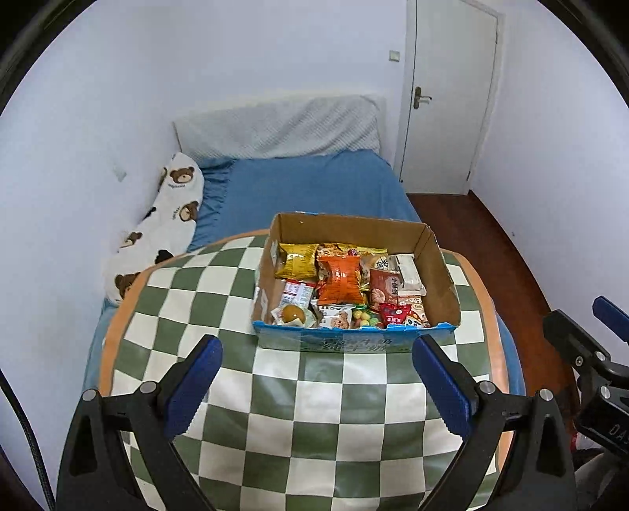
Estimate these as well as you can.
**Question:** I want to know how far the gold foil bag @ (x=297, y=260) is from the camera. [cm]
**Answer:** I'd estimate 48.9 cm.

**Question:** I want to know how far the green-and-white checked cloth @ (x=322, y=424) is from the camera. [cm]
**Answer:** I'd estimate 34.9 cm.

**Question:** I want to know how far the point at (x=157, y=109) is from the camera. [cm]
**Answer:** I'd estimate 111.1 cm.

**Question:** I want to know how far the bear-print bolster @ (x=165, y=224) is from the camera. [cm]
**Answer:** I'd estimate 108.7 cm.

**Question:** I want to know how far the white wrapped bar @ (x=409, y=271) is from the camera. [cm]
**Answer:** I'd estimate 49.5 cm.

